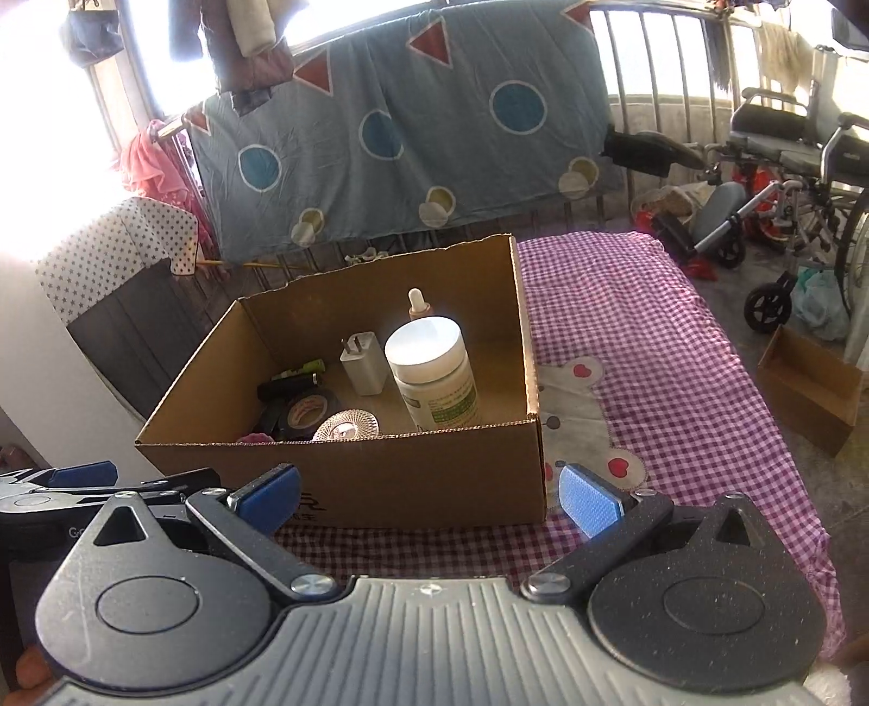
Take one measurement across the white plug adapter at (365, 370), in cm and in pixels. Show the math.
Physical size ~ 6.2 cm
Edges: (354, 334), (373, 395)
Size in the image = sqrt((373 - 354)**2 + (395 - 334)**2) = 64 px
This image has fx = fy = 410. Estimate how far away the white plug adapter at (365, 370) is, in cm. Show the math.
Depth = focal length * physical size / size in the image = 410 * 6.2 / 64 = 39.7 cm
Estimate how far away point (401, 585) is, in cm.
5.7
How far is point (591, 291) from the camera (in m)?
0.428
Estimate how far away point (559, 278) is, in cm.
46.4
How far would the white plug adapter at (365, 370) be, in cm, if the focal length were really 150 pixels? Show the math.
Depth = focal length * physical size / size in the image = 150 * 6.2 / 64 = 14.5 cm
